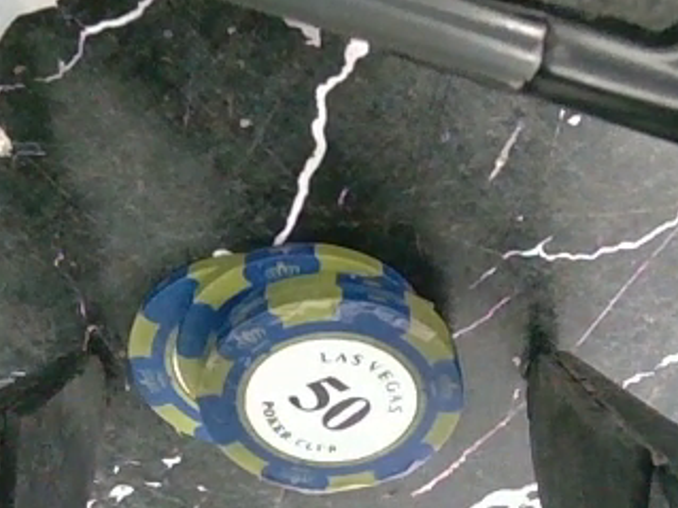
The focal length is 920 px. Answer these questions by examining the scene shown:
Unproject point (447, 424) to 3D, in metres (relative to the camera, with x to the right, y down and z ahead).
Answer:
(0.017, 0.026, 0.141)

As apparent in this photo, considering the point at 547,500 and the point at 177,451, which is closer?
the point at 547,500

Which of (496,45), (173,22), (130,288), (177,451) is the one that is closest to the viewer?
(496,45)

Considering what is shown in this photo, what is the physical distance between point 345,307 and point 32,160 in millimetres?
48

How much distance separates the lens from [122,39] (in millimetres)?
119

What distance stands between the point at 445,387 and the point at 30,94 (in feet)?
0.234

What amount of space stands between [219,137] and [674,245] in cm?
6.9

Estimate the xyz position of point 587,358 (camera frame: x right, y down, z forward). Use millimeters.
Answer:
(41, 17, 151)

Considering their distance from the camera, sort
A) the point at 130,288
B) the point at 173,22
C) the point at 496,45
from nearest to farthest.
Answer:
the point at 496,45, the point at 173,22, the point at 130,288

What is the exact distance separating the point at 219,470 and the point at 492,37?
122 mm

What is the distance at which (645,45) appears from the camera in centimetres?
6.4

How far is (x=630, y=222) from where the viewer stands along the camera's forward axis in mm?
135

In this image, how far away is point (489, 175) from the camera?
0.130 m

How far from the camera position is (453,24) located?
0.203ft

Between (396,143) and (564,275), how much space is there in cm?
3.5

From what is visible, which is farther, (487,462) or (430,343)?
(487,462)

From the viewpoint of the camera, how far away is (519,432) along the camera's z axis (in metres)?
0.161

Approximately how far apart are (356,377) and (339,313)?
1.2cm

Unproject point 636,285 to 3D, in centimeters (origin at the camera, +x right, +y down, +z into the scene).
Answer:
(4.6, 0.5, 14.2)

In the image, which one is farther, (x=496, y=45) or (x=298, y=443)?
(x=298, y=443)

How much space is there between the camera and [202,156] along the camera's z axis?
129 mm

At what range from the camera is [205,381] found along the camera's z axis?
0.136m

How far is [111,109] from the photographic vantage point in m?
0.125
